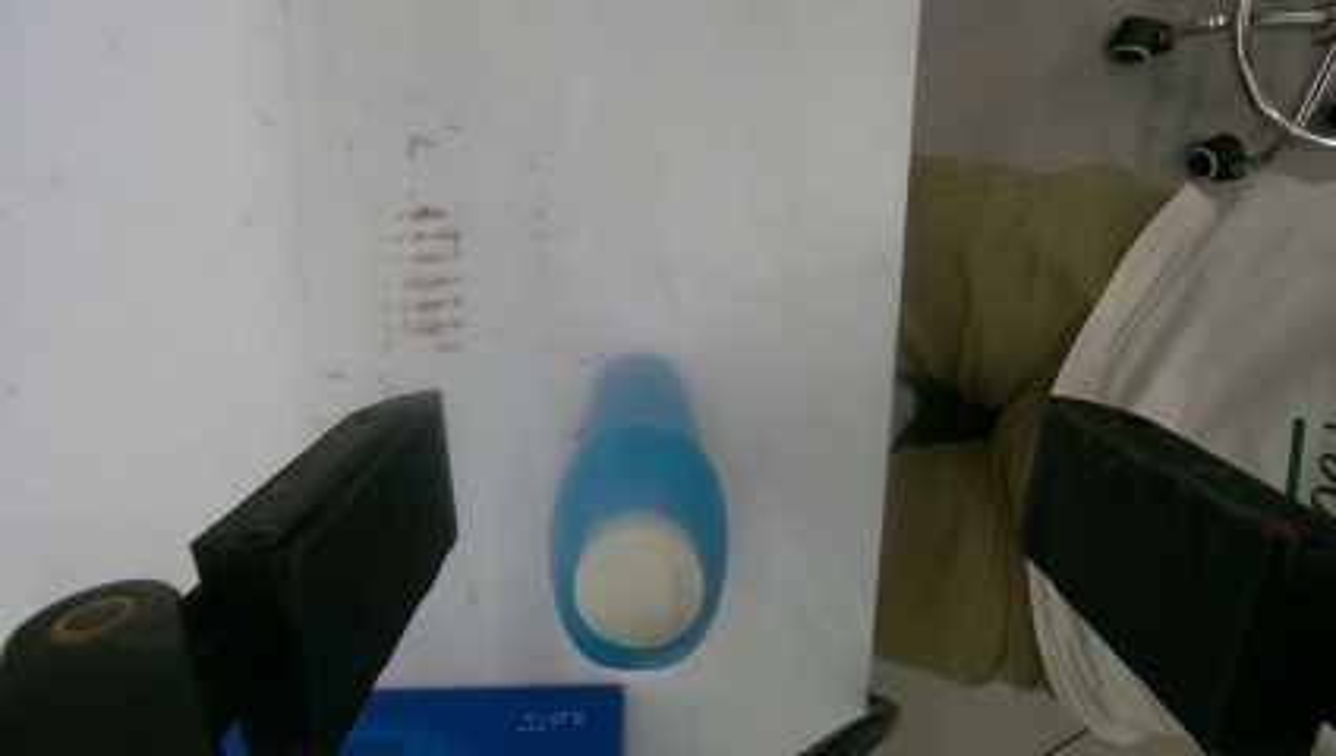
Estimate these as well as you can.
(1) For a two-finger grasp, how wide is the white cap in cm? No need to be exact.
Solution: Maybe 3 centimetres.
